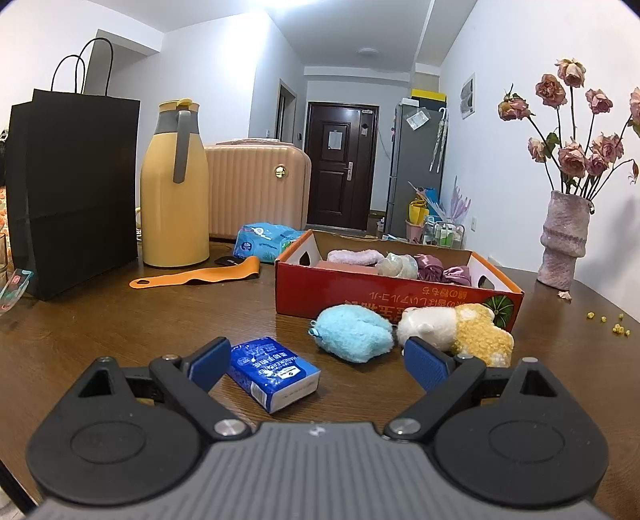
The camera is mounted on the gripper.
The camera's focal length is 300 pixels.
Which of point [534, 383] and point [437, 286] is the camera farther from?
point [437, 286]

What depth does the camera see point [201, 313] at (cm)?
around 36.6 centimeters

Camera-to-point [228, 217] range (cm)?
around 68.7 centimeters

